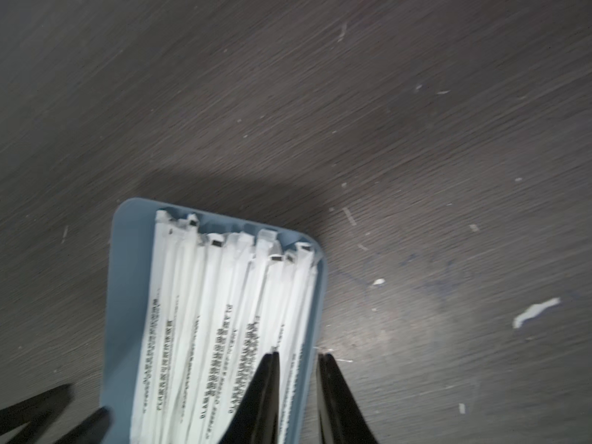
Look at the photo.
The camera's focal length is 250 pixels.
Operator: Q: how far are the fingertips from the straws at (221, 307) (centimeters)? Return JSON.
Robot: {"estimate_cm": 16.0}
